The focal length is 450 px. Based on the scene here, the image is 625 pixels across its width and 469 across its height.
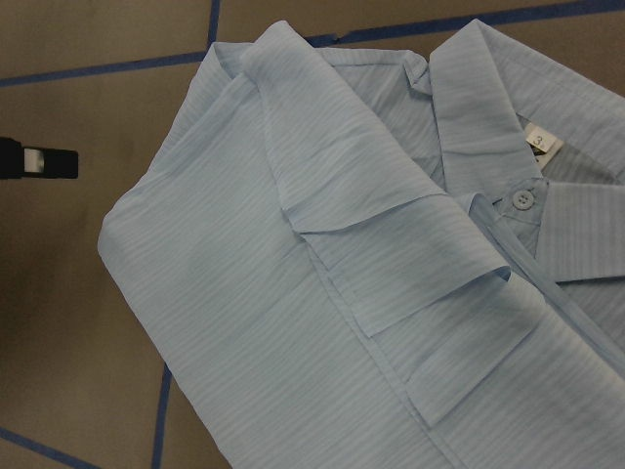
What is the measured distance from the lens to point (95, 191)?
1.481ft

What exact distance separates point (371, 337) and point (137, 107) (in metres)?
0.32

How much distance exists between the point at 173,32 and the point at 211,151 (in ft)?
0.45

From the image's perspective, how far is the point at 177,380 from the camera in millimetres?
375

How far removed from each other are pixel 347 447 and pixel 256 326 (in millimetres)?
110

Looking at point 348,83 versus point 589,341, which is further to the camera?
point 348,83

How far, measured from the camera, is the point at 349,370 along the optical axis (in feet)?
1.06

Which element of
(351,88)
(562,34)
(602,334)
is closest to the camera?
(602,334)

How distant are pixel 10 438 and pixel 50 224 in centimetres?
22.2

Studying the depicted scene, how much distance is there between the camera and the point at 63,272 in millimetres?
454

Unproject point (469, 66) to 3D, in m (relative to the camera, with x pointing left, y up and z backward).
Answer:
(-0.108, 0.115, -0.313)

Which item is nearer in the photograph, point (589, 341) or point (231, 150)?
point (589, 341)

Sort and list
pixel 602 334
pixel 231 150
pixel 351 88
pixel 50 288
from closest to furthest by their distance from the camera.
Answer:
pixel 602 334, pixel 351 88, pixel 231 150, pixel 50 288

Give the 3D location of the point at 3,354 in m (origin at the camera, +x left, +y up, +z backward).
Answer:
(0.330, -0.129, -0.477)

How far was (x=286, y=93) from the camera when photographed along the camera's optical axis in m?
0.36

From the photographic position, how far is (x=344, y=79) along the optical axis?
0.35 metres

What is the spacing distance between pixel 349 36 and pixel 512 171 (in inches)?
6.55

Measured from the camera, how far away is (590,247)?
0.28 meters

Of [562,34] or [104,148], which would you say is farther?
[104,148]

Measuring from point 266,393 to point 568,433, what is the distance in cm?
20.3

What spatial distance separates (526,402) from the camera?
0.28m

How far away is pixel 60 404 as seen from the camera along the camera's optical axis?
43.6cm

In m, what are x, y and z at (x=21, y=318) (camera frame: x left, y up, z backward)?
(0.306, -0.089, -0.472)
